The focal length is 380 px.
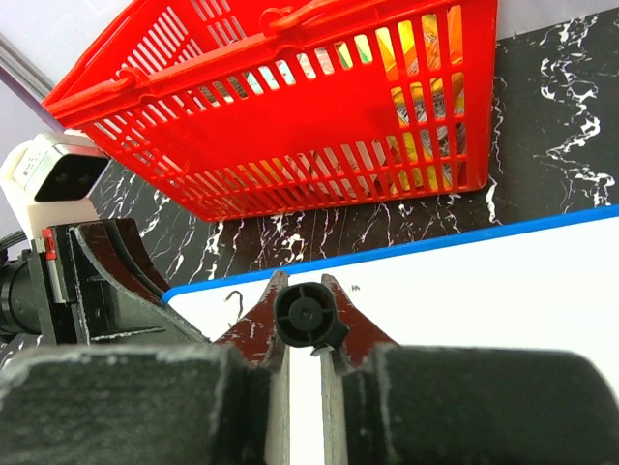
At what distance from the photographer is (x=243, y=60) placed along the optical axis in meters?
0.283

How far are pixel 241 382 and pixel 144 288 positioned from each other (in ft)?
0.795

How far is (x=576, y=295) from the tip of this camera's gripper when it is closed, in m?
0.135

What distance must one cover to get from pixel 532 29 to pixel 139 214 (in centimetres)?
66.4

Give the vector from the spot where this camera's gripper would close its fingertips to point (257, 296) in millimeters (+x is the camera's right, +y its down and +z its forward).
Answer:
(-33, 18, 89)

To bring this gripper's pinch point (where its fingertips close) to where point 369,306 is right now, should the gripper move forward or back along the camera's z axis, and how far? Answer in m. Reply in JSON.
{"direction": "forward", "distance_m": 0.066}

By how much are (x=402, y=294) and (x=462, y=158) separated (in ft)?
0.641

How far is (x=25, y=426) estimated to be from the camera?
3.0 centimetres

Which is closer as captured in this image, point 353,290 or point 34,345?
point 353,290

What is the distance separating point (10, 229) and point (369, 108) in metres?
0.699

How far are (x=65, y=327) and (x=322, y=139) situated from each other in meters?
0.253

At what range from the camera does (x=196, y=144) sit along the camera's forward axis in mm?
391

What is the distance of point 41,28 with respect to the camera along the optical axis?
652 millimetres

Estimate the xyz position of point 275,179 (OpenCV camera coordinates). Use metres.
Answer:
(-0.043, -0.064, 0.426)

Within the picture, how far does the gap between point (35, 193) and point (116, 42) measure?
311 mm

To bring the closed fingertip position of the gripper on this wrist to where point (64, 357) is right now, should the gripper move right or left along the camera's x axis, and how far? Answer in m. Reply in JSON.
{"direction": "left", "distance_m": 0.021}

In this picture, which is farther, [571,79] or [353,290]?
[571,79]

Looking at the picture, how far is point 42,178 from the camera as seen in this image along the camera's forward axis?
236 mm

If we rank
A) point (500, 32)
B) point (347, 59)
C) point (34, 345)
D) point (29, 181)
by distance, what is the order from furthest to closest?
point (34, 345) > point (500, 32) > point (347, 59) > point (29, 181)

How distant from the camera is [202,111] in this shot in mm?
347

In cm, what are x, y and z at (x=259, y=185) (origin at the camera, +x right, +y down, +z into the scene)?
(-6.2, -5.9, 44.0)

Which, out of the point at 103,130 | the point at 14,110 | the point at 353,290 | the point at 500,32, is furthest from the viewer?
the point at 14,110

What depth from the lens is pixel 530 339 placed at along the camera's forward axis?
0.632 ft

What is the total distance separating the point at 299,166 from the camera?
395 millimetres

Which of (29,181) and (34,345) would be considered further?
(34,345)

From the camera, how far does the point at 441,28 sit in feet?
0.801

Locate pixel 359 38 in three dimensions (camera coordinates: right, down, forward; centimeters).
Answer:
(3.2, -13.8, 26.2)
